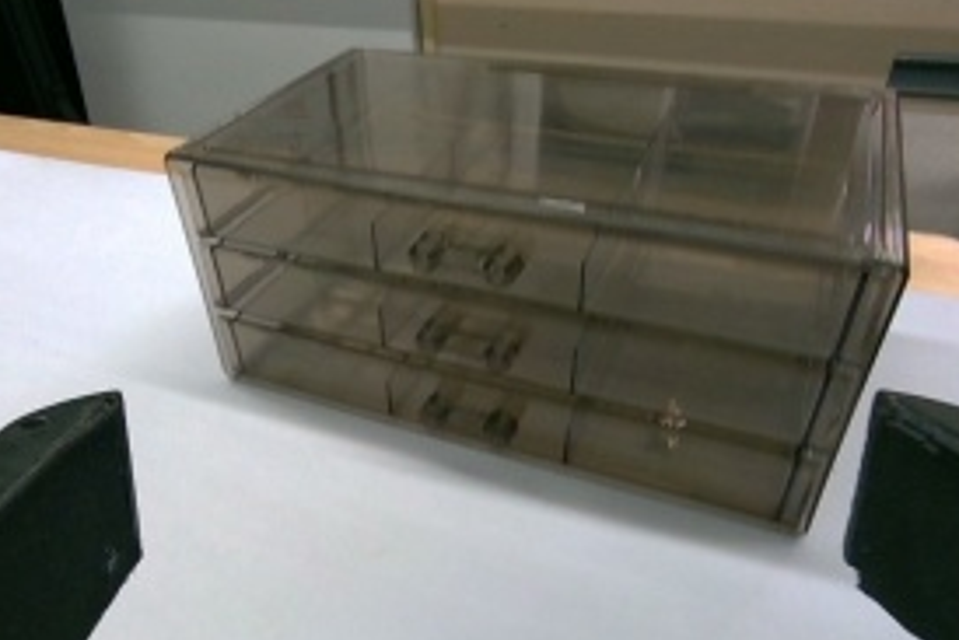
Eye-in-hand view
[request] So how far away from us is the box in this picture?
a) 23 centimetres b) 11 centimetres
[reply] a) 23 centimetres
[request] Along its longest axis, how long is the box?
a) 23 centimetres b) 43 centimetres
[reply] a) 23 centimetres
